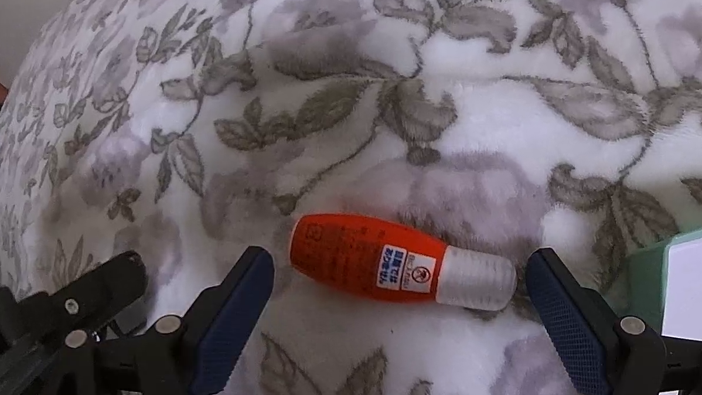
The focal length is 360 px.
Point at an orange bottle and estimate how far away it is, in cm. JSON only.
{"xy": [368, 256], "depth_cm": 11.0}
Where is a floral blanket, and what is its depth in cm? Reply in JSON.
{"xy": [499, 58], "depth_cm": 14.8}
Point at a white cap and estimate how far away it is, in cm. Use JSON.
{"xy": [473, 281], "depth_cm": 10.4}
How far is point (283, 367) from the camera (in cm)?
11.8
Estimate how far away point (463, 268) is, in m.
0.106
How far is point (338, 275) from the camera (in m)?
0.112
